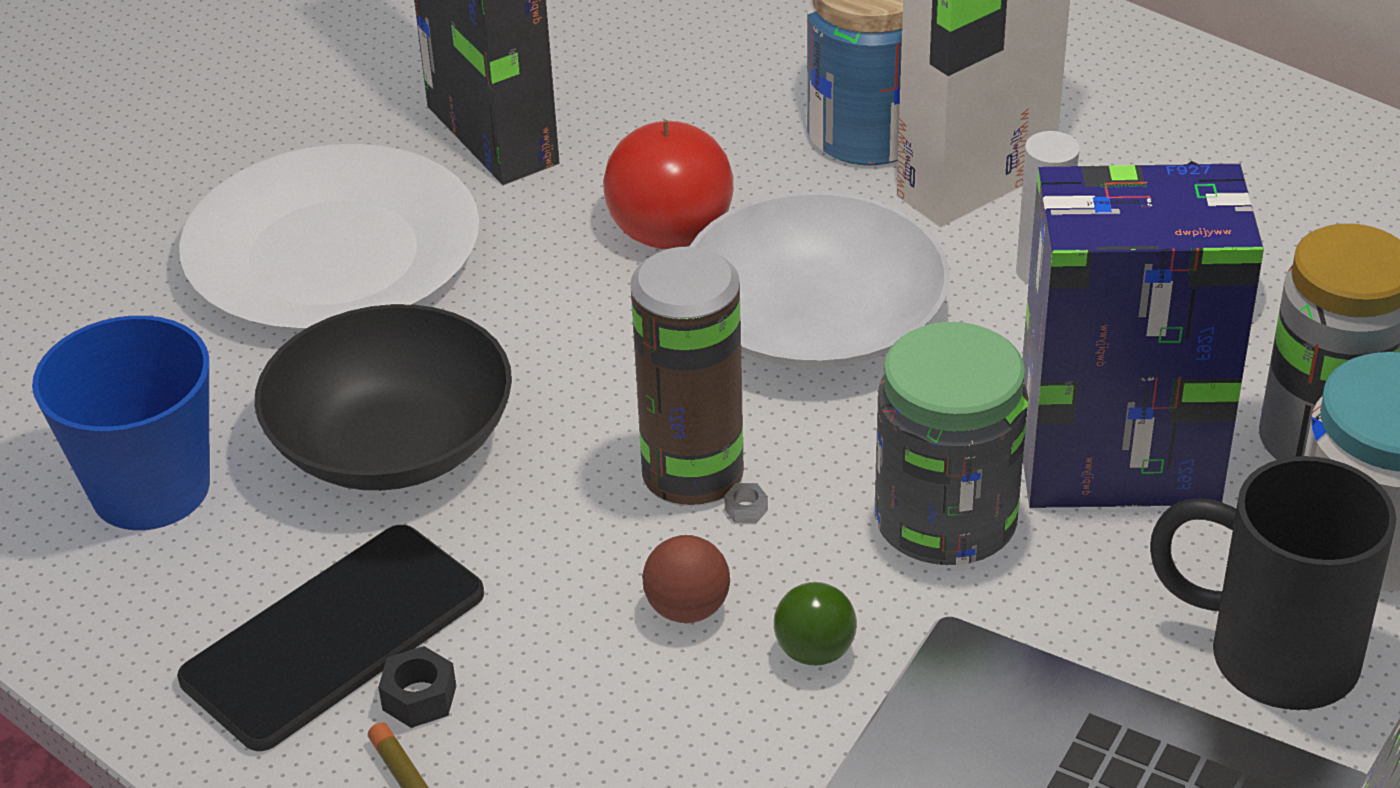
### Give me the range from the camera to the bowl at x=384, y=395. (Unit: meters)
1.29

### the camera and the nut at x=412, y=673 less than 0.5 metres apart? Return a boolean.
false

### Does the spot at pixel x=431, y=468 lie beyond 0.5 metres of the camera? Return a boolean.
true

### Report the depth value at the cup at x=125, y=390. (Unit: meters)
1.24

